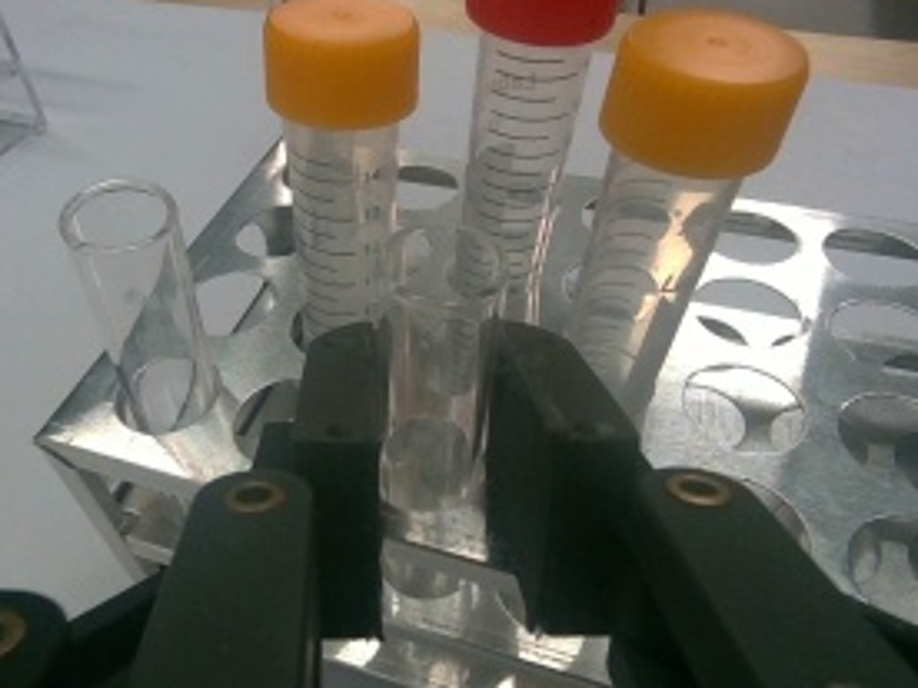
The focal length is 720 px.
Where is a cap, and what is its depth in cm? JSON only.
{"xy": [706, 81], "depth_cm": 7.7}
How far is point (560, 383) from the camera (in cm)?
8.8
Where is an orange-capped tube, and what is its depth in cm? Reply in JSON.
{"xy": [340, 38], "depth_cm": 9.0}
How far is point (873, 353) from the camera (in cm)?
12.3
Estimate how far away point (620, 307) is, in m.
0.09
